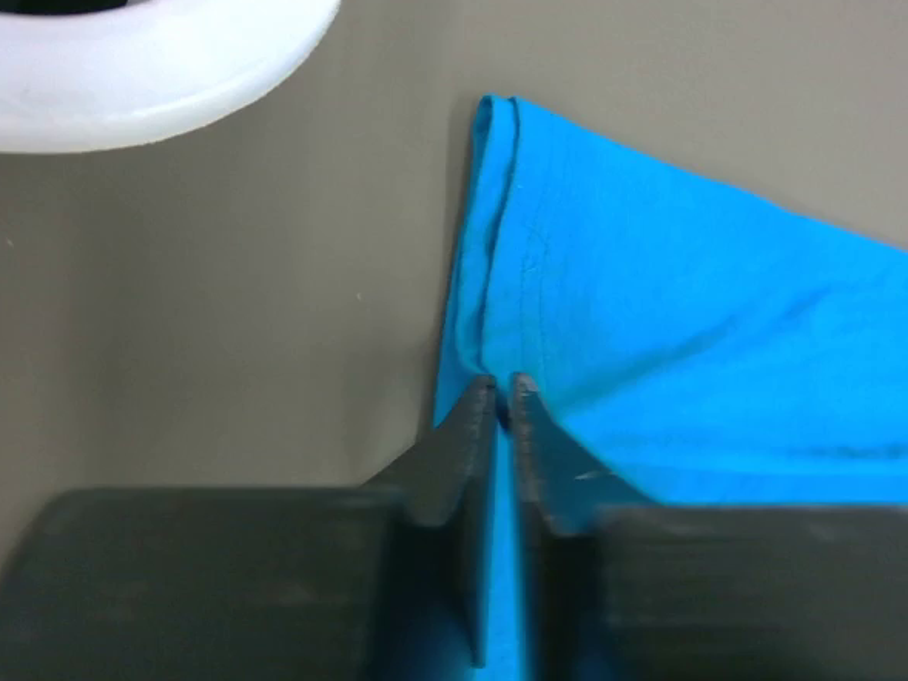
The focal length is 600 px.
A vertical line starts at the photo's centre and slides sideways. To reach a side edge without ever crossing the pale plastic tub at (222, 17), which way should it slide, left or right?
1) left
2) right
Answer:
2)
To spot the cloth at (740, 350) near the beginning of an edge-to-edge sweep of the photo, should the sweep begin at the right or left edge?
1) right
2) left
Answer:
1)
